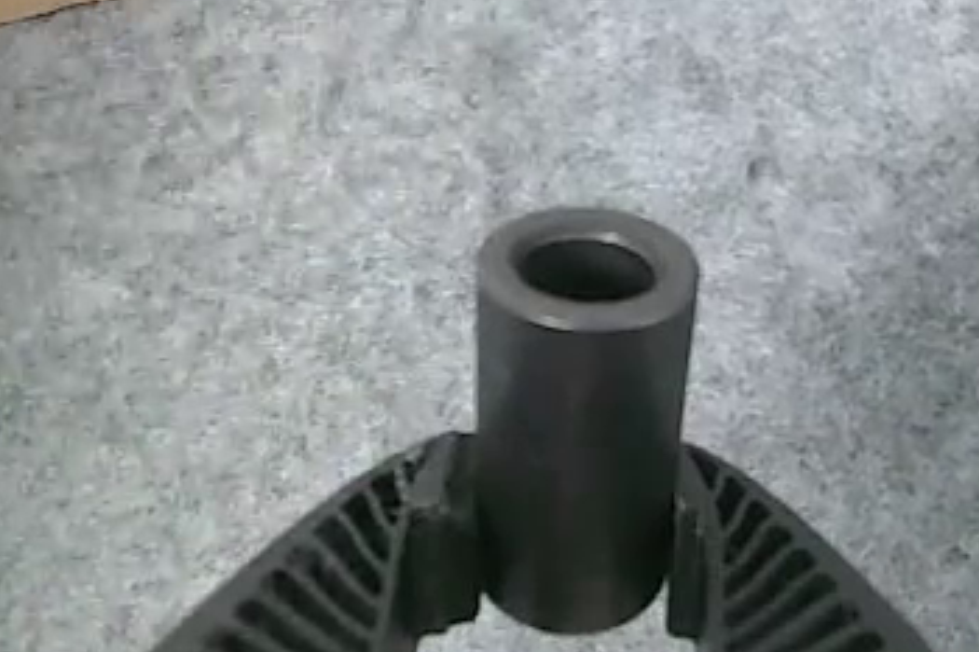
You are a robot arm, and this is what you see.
the black cylindrical sleeve at (588, 353) width (real) (centimeters) ... 1.9
viewer distance to the black cylindrical sleeve at (588, 353) (centimeters) ... 10.8
physical length of the black cylindrical sleeve at (588, 353) (centimeters) ... 4.3
